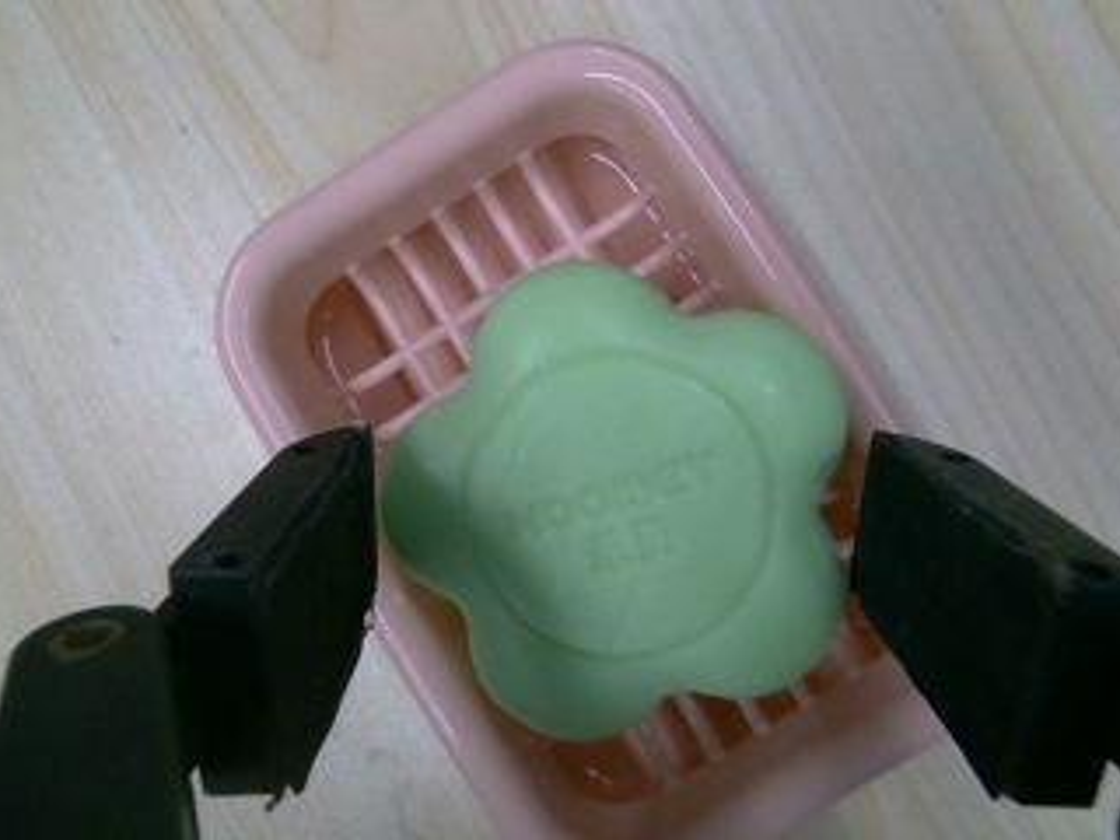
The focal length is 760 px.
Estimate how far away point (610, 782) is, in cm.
12.9
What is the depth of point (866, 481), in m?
0.09
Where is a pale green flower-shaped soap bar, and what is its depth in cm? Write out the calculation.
Pixel: (624, 491)
Edges: (608, 737), (618, 268)
Apparent size = √((618 - 608)² + (737 - 268)²) = 469 px
Physical size ≈ 6.2 cm
Distance = focal length · physical size / apparent size = 760 · 6.2 / 469 = 10.0 cm
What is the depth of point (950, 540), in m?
0.08
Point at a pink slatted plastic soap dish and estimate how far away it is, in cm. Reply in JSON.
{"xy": [309, 295], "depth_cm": 12.6}
